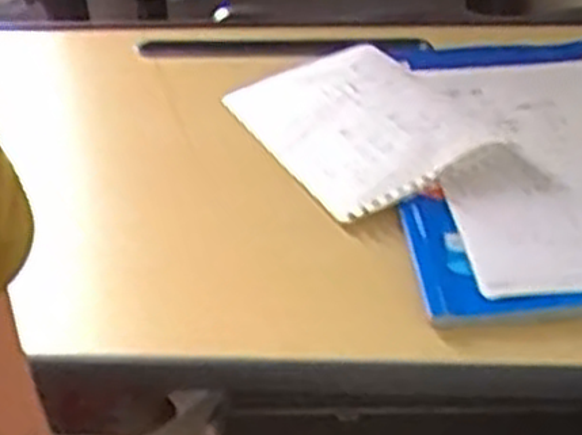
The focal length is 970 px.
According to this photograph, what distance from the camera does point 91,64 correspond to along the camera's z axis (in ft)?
2.516

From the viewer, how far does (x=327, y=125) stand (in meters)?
0.629

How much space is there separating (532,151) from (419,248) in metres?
0.121

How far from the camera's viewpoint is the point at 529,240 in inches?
20.58

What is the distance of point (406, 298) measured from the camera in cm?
50.0

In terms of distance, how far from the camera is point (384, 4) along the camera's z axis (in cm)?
117.5

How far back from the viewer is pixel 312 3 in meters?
1.250

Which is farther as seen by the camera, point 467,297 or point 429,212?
point 429,212

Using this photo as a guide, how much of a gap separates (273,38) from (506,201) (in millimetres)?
284

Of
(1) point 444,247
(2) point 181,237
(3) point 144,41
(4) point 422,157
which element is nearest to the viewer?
(1) point 444,247

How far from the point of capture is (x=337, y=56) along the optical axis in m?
0.712

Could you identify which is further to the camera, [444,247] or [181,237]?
[181,237]

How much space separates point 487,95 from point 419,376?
0.845 feet

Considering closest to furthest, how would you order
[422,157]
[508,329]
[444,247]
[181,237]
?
[508,329] → [444,247] → [422,157] → [181,237]

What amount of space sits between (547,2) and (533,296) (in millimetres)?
806

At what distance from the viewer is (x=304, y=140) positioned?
1.980 feet

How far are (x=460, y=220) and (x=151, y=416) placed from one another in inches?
9.07

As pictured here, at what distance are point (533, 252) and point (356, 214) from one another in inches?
4.12

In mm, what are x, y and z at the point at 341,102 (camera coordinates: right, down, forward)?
(33, -77, 649)

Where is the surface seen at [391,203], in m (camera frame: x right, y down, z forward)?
(0.059, -0.008, 0.569)

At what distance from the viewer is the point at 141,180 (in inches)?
27.91

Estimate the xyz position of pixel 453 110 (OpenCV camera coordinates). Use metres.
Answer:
(0.105, -0.069, 0.629)
